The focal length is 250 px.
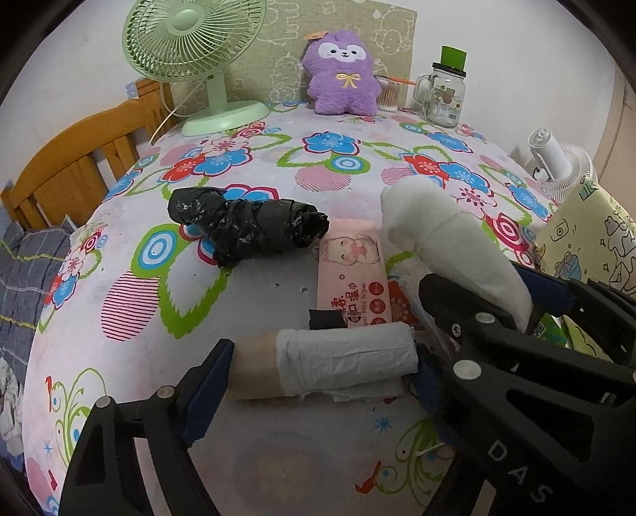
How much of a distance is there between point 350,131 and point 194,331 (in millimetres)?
333

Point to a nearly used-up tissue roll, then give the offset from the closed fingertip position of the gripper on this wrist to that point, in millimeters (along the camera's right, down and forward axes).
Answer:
(342, 359), offset (9, 0, -33)

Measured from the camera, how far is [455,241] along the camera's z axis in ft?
0.28

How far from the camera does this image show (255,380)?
0.316 feet

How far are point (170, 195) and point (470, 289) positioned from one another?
266mm

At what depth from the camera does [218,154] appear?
0.864 ft

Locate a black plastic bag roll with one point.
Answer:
(247, 226)

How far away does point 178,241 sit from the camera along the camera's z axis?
0.17 meters

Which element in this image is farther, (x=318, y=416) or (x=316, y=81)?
(x=316, y=81)

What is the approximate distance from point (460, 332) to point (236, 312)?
113mm

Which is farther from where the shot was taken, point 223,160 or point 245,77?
point 245,77

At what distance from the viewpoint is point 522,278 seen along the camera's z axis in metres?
0.10

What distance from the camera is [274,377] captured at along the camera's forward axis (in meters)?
0.10

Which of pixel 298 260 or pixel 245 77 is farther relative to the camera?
pixel 245 77

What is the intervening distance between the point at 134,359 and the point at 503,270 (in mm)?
193

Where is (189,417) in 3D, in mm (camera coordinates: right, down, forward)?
(-43, 46, 62)

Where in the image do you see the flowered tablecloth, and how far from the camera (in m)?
[278,429], 0.096 m

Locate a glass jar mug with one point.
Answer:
(441,91)

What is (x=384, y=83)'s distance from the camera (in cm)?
37.0

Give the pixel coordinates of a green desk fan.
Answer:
[199, 52]

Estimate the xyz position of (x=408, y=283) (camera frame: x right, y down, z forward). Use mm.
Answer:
(55, 4, 147)

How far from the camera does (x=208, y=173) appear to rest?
0.23 meters
